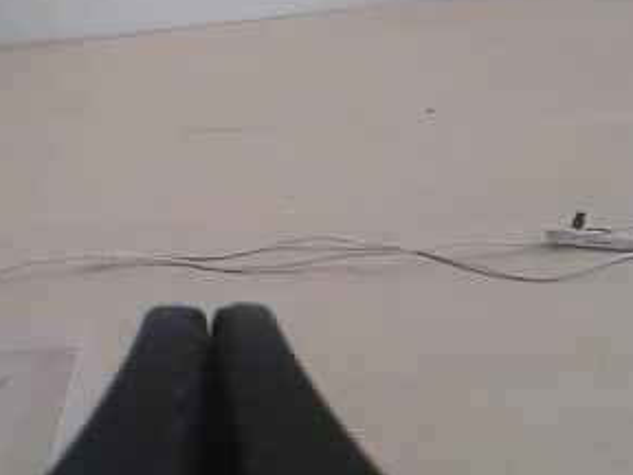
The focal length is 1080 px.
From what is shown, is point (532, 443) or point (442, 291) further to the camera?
point (442, 291)

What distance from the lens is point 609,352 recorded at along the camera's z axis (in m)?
0.419

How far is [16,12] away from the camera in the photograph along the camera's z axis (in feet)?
2.241

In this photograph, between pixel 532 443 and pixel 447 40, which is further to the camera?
pixel 447 40

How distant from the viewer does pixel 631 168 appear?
0.518 meters

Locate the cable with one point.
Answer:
[271,249]

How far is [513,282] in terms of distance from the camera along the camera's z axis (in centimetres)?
45.6

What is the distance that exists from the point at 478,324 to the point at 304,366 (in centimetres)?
7.0

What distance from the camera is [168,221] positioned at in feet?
1.674

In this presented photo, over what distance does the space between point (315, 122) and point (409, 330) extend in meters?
0.175

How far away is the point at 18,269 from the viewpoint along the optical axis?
48.9 centimetres

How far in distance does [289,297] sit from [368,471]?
0.369m

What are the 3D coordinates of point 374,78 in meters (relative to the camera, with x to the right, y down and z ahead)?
(0.033, -0.090, 0.614)

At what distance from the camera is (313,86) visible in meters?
0.610

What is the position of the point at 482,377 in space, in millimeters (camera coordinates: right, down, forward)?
(59, 49, 413)

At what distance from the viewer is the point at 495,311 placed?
1.453 feet

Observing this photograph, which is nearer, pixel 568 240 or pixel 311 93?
pixel 568 240

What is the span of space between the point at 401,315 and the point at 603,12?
30.4 cm
